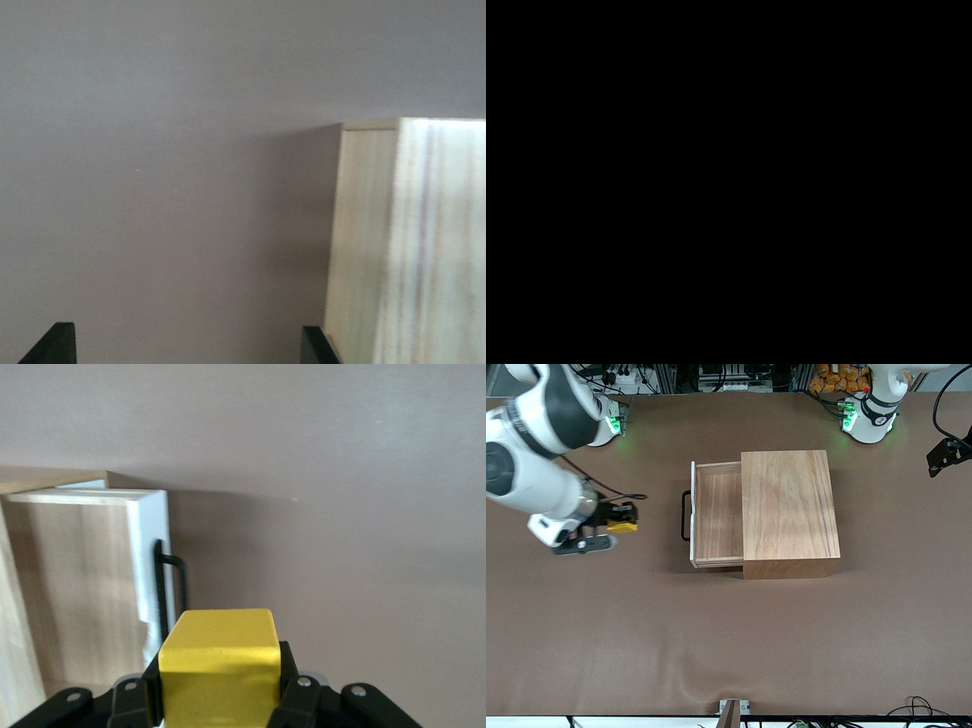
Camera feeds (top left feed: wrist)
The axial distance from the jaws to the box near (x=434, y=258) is 22 centimetres.
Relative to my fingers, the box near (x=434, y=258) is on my right.
